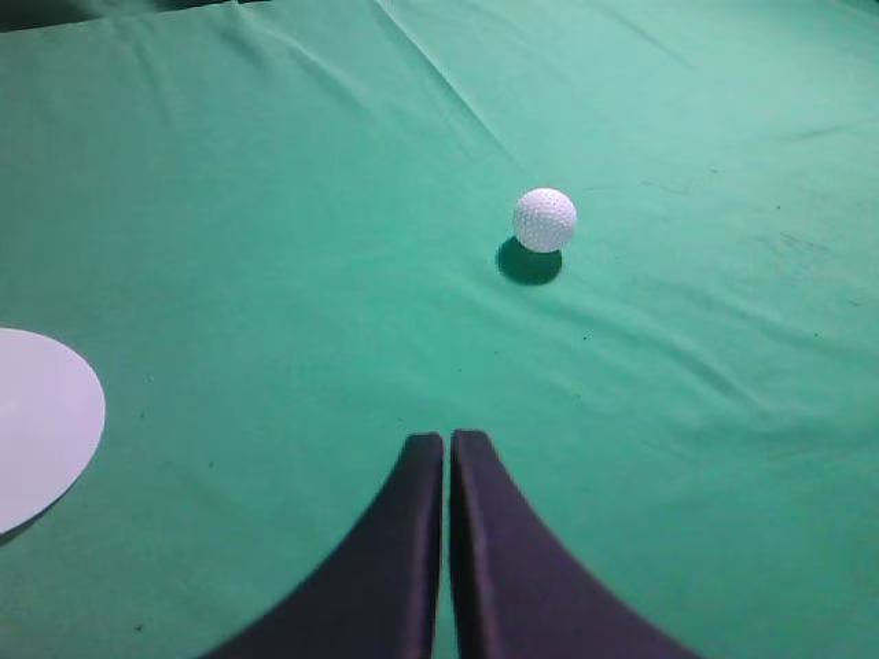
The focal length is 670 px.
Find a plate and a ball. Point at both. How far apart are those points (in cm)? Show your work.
Plate: at (43, 420), depth ≈ 32.0 cm
Ball: at (544, 218), depth ≈ 40.7 cm
Difference across the image ≈ 27.1 cm
Depth difference = 40.7 - 32.0 = 8.7 cm
Total distance = sqrt(difference across the image^2 + depth difference^2) = sqrt(27.1^2 + 8.7^2) = 28.5 cm
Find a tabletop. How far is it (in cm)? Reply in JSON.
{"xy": [274, 205], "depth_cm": 44.6}
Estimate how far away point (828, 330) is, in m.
0.410
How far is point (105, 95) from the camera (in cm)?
51.6
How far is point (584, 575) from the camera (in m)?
0.076
